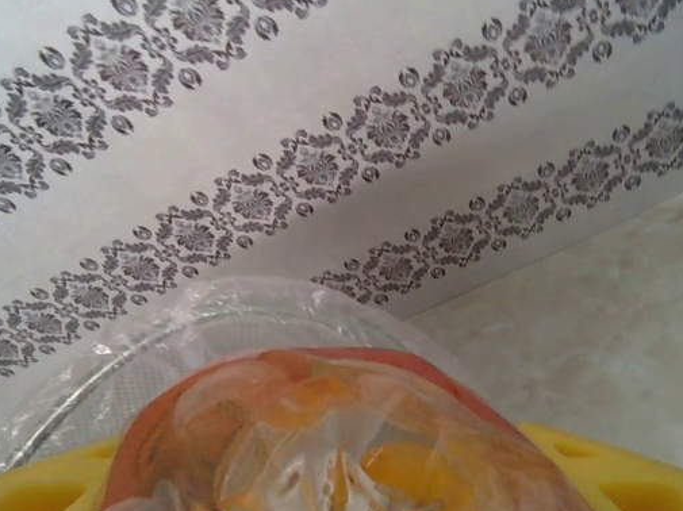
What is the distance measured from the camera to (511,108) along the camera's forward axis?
380 millimetres

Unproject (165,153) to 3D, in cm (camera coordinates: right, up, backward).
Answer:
(-12.5, 7.2, -37.5)

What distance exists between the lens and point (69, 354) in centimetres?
51.8

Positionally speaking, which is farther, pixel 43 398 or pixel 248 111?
pixel 248 111

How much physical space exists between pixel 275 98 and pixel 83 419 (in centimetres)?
22.5

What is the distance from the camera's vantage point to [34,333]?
491 millimetres

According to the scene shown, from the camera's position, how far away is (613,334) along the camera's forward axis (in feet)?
1.370

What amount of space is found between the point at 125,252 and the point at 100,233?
0.026m

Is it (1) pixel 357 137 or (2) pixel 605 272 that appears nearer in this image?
(1) pixel 357 137

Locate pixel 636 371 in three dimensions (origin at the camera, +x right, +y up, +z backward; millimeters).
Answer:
(219, -86, -393)

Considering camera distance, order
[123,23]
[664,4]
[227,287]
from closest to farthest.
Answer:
[227,287] < [123,23] < [664,4]

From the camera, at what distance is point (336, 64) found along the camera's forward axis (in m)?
0.343

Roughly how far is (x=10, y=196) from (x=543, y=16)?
1.281 feet

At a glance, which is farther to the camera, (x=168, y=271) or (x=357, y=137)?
(x=168, y=271)

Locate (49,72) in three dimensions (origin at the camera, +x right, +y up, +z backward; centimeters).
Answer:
(-18.2, 11.4, -32.7)

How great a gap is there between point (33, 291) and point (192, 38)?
0.274 meters

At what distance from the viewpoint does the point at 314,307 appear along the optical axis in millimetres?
204

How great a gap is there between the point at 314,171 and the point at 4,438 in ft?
0.833

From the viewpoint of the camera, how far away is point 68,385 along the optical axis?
0.847 ft

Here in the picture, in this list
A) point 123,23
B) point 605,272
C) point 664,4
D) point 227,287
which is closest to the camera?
point 227,287

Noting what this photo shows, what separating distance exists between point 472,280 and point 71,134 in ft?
1.171

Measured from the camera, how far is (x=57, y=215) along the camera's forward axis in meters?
0.402

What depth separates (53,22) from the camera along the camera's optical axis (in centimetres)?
30.7
